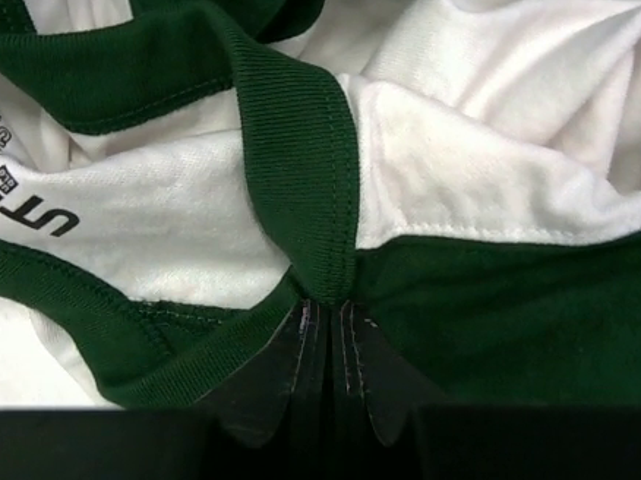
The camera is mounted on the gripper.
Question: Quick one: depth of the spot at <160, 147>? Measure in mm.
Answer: 146 mm.

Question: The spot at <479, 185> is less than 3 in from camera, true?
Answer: No.

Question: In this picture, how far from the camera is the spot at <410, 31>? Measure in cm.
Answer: 15.8 cm.

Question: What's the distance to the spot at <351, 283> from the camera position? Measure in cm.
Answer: 13.8 cm.

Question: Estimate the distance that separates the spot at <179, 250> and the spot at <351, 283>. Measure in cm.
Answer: 5.1 cm.

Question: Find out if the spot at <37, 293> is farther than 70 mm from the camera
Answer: Yes.

